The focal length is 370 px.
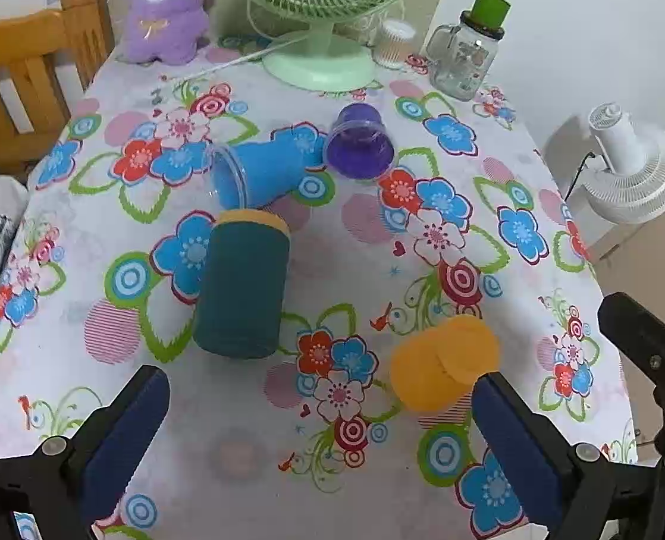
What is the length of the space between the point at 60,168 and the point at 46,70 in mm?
347

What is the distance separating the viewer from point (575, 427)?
30.7 cm

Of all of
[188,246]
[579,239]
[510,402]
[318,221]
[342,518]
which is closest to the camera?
[510,402]

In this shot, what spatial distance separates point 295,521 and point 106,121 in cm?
49.8

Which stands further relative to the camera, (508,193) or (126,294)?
(508,193)

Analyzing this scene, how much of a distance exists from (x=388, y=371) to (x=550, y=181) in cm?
41.6

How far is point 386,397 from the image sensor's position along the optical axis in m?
0.296

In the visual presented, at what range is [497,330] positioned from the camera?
13.63 inches

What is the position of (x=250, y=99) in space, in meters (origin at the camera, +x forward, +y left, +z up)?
(0.445, 0.109, 0.230)

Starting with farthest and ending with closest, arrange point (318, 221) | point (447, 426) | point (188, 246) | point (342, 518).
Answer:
point (318, 221), point (188, 246), point (447, 426), point (342, 518)

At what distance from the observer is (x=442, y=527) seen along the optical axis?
0.246 meters

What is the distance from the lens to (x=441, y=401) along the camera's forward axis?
25.8cm

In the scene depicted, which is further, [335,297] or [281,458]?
[335,297]

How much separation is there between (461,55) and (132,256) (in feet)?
1.741

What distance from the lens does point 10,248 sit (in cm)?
41.4

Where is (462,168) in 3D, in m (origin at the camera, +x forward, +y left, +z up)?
(0.451, -0.173, 0.134)

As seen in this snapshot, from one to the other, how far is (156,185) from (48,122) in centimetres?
50.9

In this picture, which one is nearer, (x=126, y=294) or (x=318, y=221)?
(x=126, y=294)

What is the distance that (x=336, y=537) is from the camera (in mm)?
232

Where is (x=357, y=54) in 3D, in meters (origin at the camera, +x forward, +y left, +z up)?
(0.512, -0.044, 0.345)

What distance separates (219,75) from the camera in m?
0.461

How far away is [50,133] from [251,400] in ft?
2.453

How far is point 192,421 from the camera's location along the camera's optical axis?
0.256m
